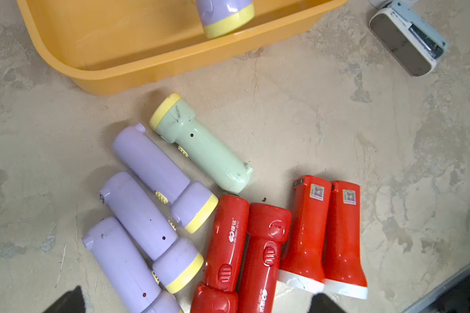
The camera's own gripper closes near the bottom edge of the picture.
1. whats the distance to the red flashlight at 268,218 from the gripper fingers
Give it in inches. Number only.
6.5
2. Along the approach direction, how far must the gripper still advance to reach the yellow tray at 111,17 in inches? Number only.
10.9
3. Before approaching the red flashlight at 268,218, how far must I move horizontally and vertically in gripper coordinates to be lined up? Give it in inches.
2.8 to the right, then 2.5 down
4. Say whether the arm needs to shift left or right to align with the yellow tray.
left
